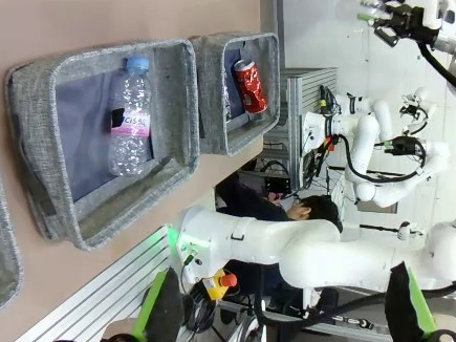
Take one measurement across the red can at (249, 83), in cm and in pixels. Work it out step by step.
Actual size ≈ 13.2 cm
Edge pixels: (243, 60), (258, 113)
Apparent size = √((258 − 243)² + (113 − 60)²) = 55 px
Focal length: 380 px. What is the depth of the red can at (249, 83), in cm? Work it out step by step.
Depth = focal length × actual size / apparent size = 380 × 13.2 / 55 = 91.2 cm
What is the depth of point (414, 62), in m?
3.15
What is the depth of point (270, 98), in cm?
92.8
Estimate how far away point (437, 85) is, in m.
3.13
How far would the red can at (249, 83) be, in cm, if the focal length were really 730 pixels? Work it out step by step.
Depth = focal length × actual size / apparent size = 730 × 13.2 / 55 = 175.2 cm
